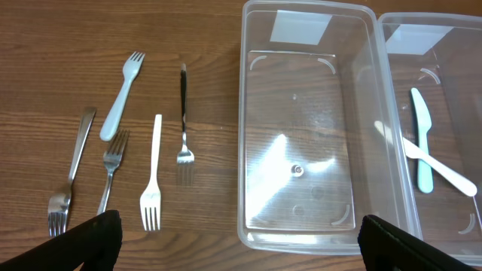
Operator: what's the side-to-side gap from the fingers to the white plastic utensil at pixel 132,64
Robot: Left by 177 mm
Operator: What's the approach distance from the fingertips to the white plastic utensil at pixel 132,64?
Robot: 335 mm
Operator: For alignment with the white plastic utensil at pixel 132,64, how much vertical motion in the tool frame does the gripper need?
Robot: Up by 3 mm
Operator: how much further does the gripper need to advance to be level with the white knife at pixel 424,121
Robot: 290 mm
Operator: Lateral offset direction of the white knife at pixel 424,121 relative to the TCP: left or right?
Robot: Right
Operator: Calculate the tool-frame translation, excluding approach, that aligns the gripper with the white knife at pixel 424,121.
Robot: Right by 293 mm and down by 78 mm
